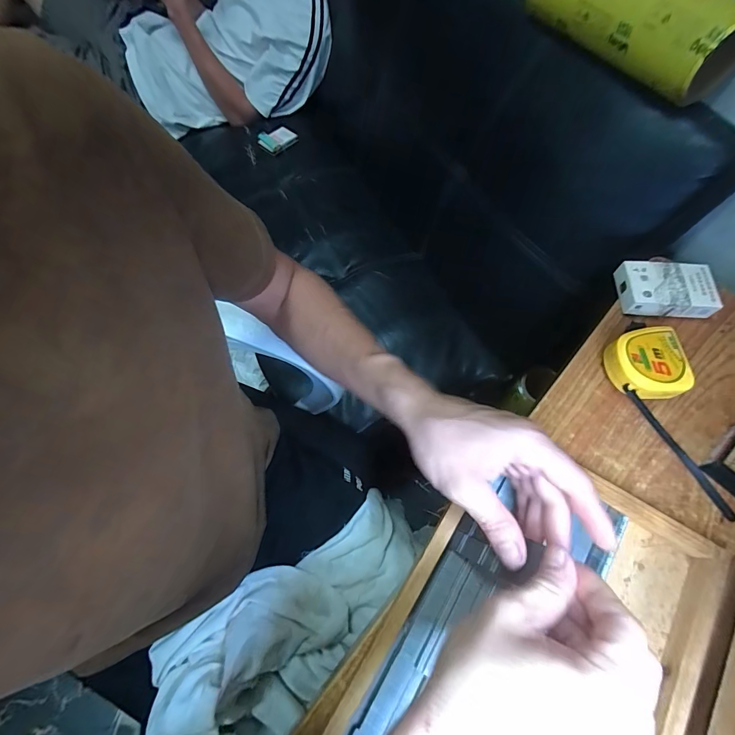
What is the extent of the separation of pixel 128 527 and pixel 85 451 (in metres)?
0.074

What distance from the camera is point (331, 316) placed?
1.231ft

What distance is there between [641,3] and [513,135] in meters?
0.291

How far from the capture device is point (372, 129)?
1.016 metres

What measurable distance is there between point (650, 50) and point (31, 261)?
68.3cm

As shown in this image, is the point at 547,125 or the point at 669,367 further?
the point at 547,125

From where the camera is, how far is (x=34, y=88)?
18.3 cm

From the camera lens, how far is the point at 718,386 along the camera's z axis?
379 millimetres

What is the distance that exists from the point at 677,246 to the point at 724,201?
0.076 meters

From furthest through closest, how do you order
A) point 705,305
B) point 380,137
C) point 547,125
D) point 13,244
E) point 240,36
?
point 240,36 > point 380,137 > point 547,125 > point 705,305 > point 13,244

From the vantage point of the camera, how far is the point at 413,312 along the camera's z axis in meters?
0.862

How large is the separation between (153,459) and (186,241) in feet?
0.501

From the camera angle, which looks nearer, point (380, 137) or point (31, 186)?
point (31, 186)

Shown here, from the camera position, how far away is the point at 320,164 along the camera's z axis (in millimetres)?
1057

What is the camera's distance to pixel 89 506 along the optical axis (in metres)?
0.221

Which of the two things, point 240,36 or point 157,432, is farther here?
point 240,36

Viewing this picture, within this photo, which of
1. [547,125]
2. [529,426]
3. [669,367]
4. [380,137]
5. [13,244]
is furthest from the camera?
[380,137]

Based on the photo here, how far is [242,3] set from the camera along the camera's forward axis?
1.108 meters

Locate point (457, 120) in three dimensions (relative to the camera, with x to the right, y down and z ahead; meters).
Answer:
(0.207, -0.571, 0.867)

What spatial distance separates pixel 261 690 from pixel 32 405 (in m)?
0.417

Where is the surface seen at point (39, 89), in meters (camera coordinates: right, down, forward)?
(-0.161, -0.137, 0.184)

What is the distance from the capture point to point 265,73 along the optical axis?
1.133 m

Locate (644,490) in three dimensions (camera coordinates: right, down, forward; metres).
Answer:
(0.250, 0.111, 0.340)
